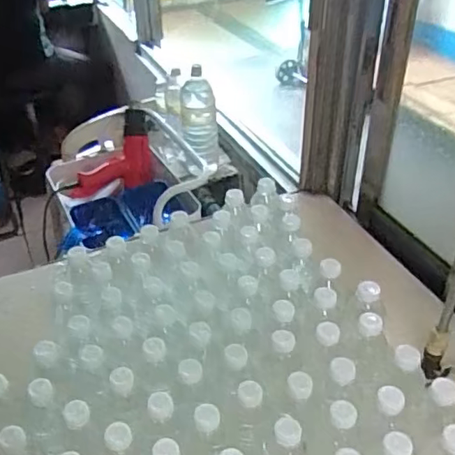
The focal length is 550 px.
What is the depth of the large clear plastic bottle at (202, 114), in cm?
138.6
